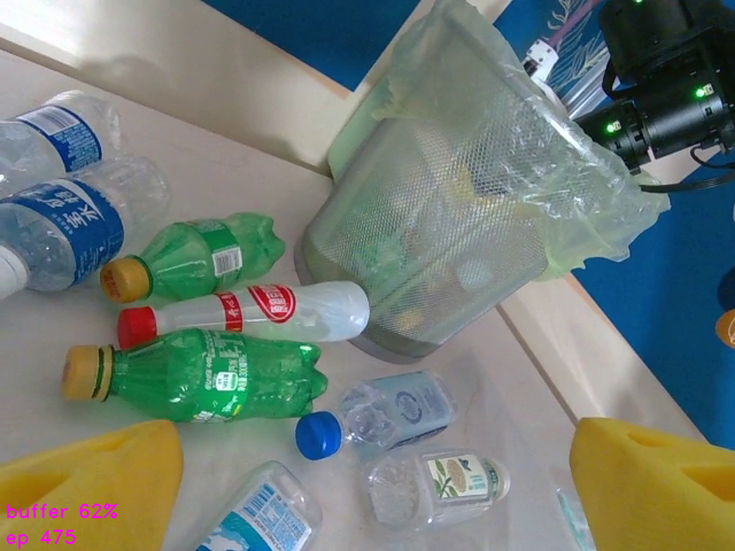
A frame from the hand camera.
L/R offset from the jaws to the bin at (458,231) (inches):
right: 2.9
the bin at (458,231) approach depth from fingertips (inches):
11.6
